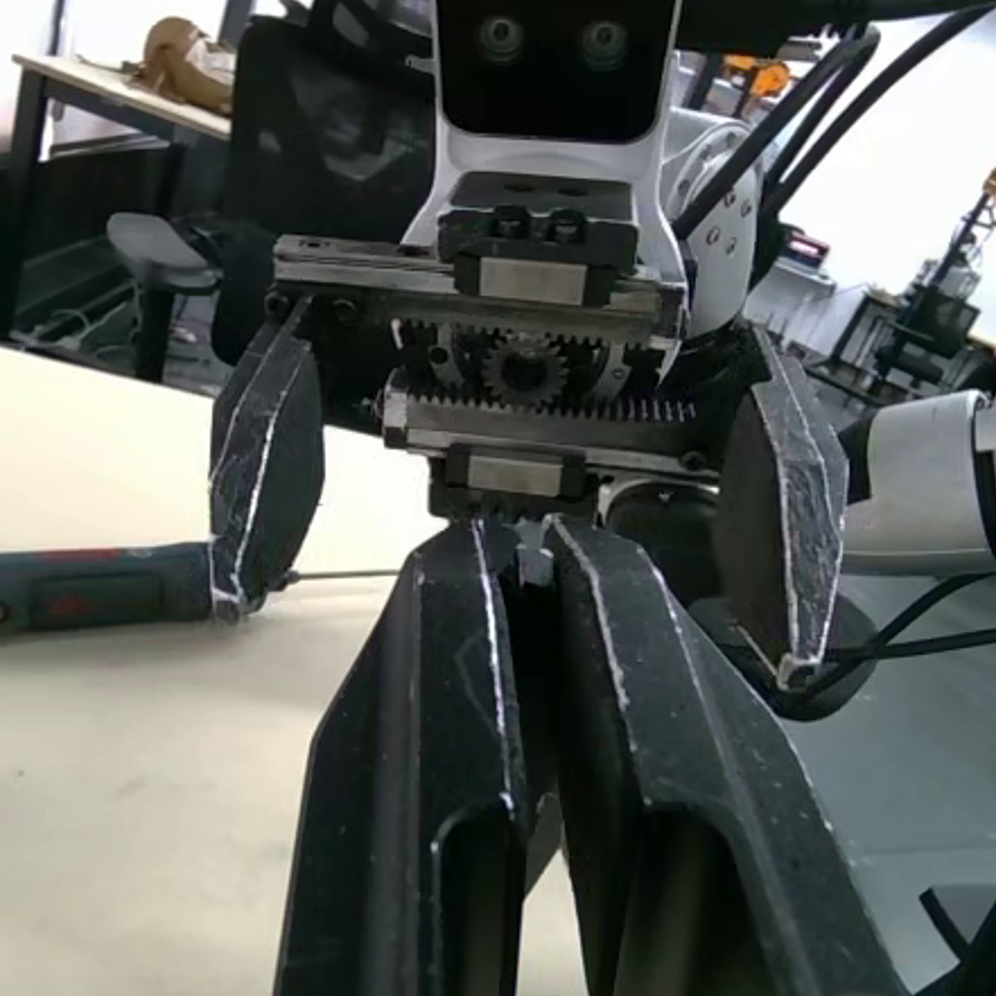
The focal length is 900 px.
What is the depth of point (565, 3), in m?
0.139
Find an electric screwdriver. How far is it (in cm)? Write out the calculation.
Position in the image: (39, 592)
Edge pixels: (35, 552), (41, 631)
Size in the image = √((41 − 35)² + (631 − 552)²) = 79 px
Real size ≈ 3.4 cm
Depth = focal length × real size ÷ size in the image = 900 × 3.4 ÷ 79 = 38.7 cm
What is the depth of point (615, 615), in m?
0.071
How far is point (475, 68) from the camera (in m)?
0.152
